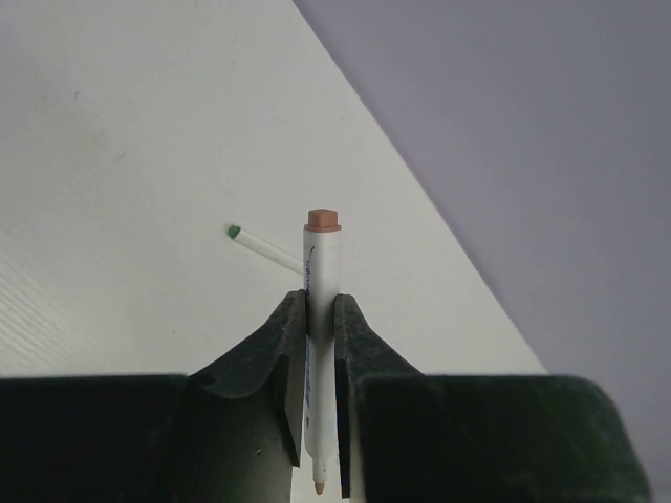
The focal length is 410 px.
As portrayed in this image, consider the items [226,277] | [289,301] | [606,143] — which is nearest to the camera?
[289,301]

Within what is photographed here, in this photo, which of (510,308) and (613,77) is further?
(510,308)

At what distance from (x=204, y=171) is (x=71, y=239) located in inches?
4.89

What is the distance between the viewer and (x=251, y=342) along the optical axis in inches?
3.86

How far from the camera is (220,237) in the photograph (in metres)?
0.37

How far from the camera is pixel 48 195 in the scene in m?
0.29

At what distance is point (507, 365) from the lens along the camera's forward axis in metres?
0.61

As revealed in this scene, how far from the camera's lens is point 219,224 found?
0.37 meters

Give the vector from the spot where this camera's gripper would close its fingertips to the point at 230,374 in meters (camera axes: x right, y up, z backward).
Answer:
(-0.015, -0.006, 0.072)

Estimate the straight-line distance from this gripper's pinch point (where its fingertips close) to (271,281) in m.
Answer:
0.25

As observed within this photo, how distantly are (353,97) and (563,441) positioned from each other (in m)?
0.53

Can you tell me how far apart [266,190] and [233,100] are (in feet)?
0.31

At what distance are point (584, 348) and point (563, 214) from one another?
24.4 centimetres

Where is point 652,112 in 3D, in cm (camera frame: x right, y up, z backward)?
(28.5, 13.1, -36.9)

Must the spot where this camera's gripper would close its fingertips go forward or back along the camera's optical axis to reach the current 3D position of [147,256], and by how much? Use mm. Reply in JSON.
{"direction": "forward", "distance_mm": 175}

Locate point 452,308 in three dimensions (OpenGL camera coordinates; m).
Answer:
(0.155, -0.070, -0.557)

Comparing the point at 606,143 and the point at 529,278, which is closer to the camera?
the point at 606,143

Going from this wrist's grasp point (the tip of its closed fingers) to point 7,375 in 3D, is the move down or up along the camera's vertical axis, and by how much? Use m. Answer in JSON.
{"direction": "down", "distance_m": 0.059}

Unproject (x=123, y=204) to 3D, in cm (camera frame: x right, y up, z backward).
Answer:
(-17.0, 4.1, -32.1)

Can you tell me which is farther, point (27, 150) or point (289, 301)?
point (27, 150)

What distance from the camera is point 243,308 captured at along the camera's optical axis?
1.207 feet

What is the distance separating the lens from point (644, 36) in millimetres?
338

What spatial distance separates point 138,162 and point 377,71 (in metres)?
0.30

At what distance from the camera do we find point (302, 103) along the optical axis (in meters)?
0.46

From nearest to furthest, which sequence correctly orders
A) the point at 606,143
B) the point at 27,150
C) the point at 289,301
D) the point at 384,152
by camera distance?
the point at 289,301 → the point at 27,150 → the point at 606,143 → the point at 384,152

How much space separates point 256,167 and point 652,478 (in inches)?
33.99

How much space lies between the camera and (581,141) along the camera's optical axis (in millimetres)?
418
